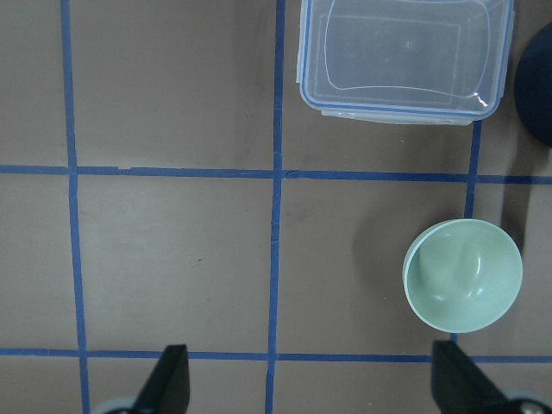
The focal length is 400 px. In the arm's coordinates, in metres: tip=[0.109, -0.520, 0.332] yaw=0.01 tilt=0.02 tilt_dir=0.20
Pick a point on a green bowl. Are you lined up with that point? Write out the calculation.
Green bowl: at (462, 267)
Where the gripper would land: (284, 224)
Gap right in the picture ~ 0.220 m
Gap up in the picture ~ -0.059 m
Picture right, in the arm's axes = (cos(yaw), sin(yaw)) = (cos(0.01), sin(0.01)) = (1.000, 0.010)
Picture up, in the arm's axes = (-sin(yaw), cos(yaw)) = (-0.010, 1.000)
Move = gap right * picture right + gap up * picture up = 0.220 * (1.000, 0.010) + (-0.059) * (-0.010, 1.000) = (0.221, -0.057) m
New position = tip + move = (0.109, -0.520) + (0.221, -0.057) = (0.330, -0.577) m
Length of the move = sqrt(0.221**2 + (-0.057)**2) = 0.228 m
Lined up (within 0.02 m)? 0.228 >= 0.02, so no
